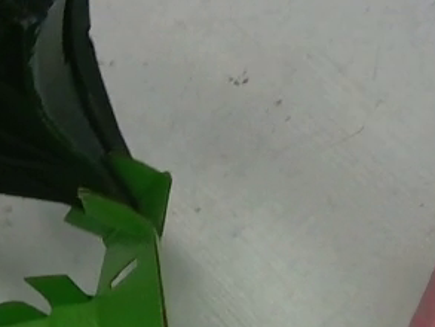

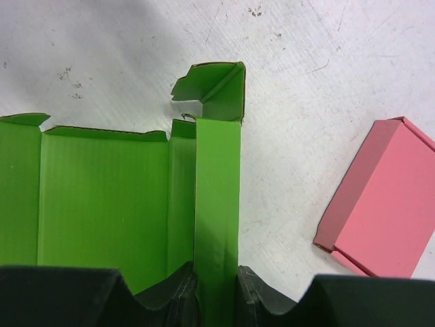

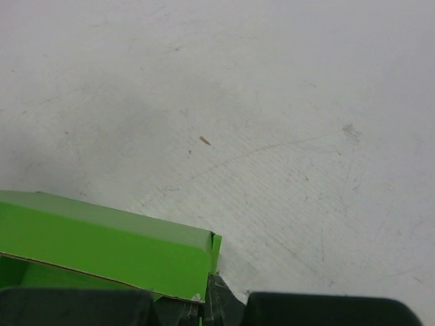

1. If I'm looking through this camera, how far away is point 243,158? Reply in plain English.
Depth: 0.261 meters.
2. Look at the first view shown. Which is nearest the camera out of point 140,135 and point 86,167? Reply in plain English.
Point 86,167 is closer to the camera.
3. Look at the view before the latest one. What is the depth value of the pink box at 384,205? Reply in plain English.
Looks like 0.209 meters.
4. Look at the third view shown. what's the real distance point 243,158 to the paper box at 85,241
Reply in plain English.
Just about 0.174 meters.
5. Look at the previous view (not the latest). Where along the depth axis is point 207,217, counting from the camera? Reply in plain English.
About 0.107 meters from the camera.
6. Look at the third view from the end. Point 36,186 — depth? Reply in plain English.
Approximately 0.224 meters.
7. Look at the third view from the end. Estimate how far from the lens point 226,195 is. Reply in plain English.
Somewhere near 0.296 meters.
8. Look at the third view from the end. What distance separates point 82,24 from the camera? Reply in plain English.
About 0.202 meters.
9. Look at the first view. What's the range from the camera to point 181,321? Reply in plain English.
About 0.277 meters.
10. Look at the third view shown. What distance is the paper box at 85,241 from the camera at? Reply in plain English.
Its depth is about 0.103 meters.
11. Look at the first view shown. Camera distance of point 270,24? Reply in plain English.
Approximately 0.326 meters.
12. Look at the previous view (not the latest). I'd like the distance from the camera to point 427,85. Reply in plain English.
That's 0.249 meters.
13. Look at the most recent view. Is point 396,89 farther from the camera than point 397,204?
yes
